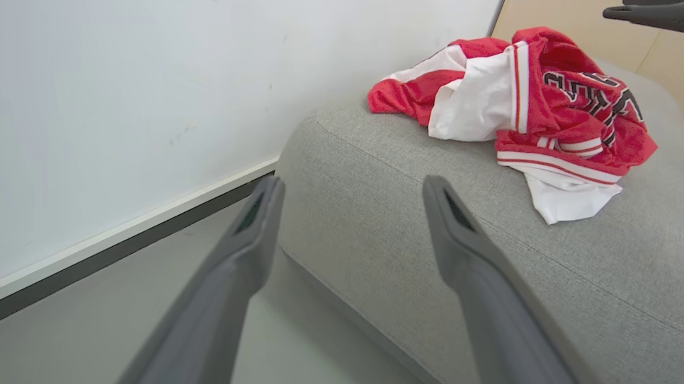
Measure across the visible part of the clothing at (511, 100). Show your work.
True size ≈ 25.1 cm
Edge pixels: (436, 53), (626, 172)
Size in the image = √((626 − 436)² + (172 − 53)²) = 224 px
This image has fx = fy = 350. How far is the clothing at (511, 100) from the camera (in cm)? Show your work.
Distance = focal length × true size ÷ size in the image = 350 × 25.1 ÷ 224 = 39.2 cm
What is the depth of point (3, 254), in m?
0.452
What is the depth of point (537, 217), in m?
0.352
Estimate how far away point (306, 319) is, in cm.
58.1
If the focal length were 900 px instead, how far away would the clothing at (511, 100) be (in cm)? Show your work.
Distance = focal length × true size ÷ size in the image = 900 × 25.1 ÷ 224 = 100.8 cm
